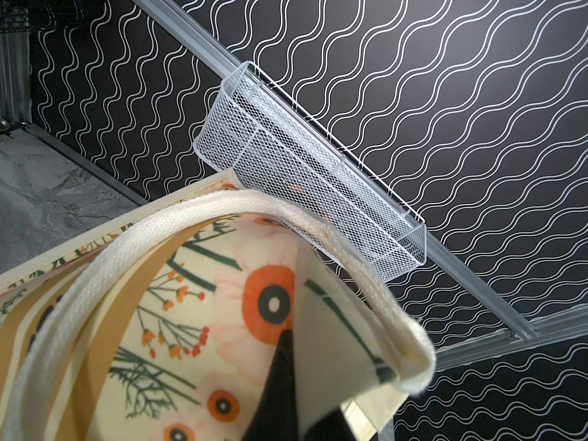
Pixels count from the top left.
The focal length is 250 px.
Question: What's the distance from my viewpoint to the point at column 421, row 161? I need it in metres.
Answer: 0.441 metres

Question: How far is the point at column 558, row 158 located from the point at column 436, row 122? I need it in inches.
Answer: 8.2 inches

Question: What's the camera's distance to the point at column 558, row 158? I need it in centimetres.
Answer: 39.0 centimetres

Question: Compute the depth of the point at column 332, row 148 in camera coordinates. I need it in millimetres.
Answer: 438 millimetres

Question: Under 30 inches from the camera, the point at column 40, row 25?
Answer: yes

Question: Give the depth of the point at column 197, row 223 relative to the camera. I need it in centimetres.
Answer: 14.0 centimetres

